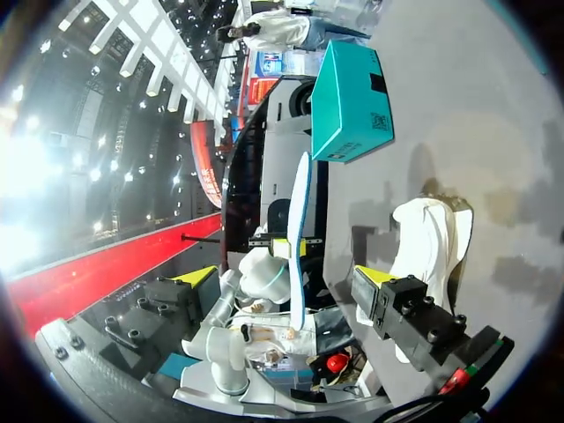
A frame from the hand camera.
For the spot at pixel (441, 193) and the spot at pixel (348, 191), which is farther from the camera? Tell me briefly.
The spot at pixel (348, 191) is further.
For the spot at pixel (274, 337) and the shoe at (431, 239), which is farther from the camera? Tell me briefly.
The spot at pixel (274, 337) is further.
For the spot at pixel (160, 125) and the spot at pixel (207, 111), which is farther from the camera? Tell me briefly.
The spot at pixel (207, 111) is further.
